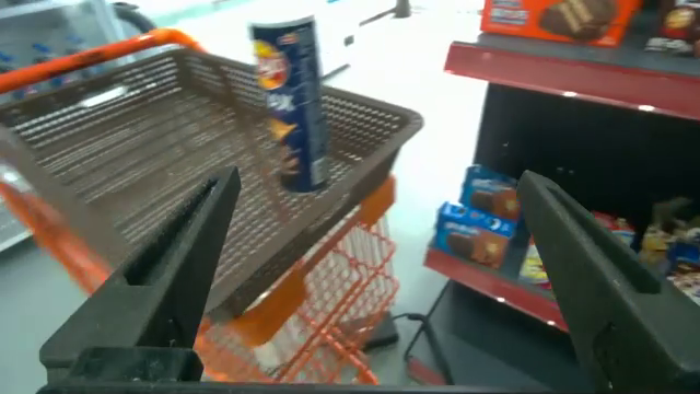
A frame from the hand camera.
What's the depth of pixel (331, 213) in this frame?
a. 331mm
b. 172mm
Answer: a
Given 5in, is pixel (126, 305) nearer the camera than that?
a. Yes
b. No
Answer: a
